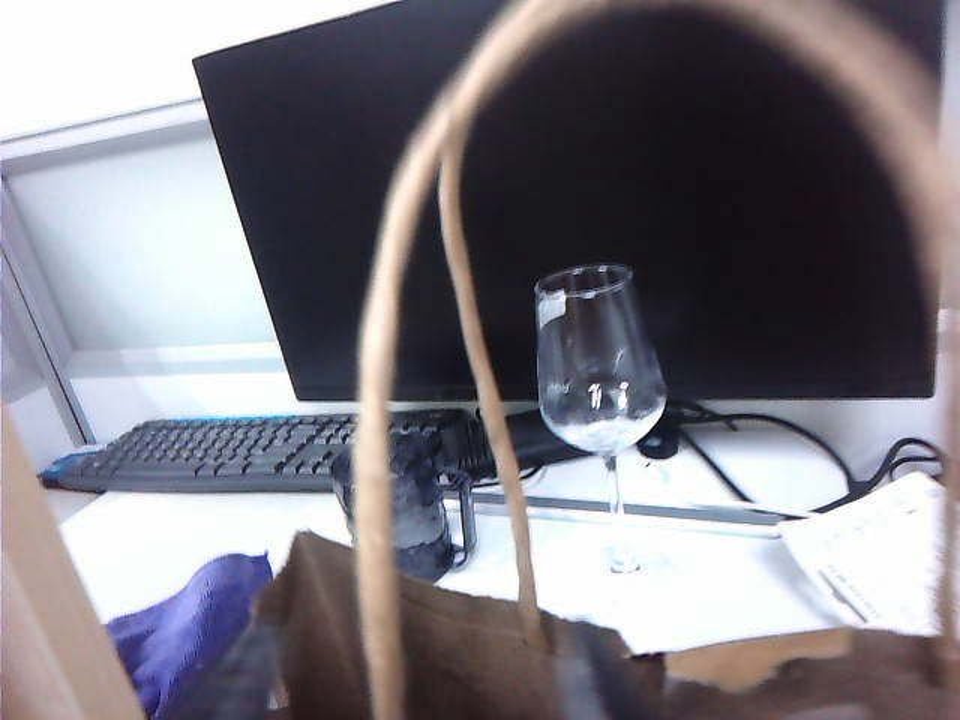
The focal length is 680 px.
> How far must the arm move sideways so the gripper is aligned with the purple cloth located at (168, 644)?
My estimate is 209 millimeters to the left.
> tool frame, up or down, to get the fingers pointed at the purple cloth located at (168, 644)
Move down.
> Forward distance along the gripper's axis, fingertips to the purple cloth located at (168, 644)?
Approximately 223 millimeters.
